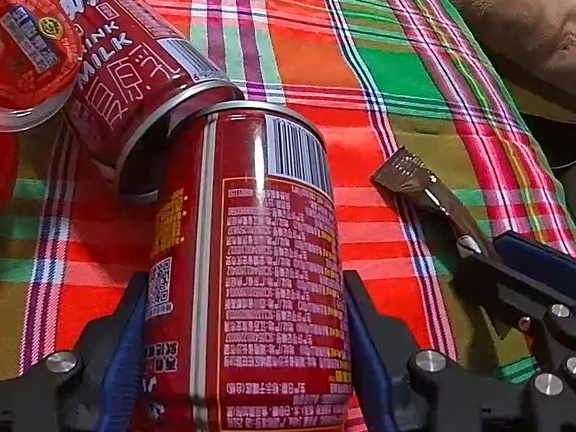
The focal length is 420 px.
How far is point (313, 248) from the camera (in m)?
0.092
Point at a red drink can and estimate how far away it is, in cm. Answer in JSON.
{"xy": [247, 360], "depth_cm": 7.4}
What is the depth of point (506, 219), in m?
0.173
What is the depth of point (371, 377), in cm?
7.8
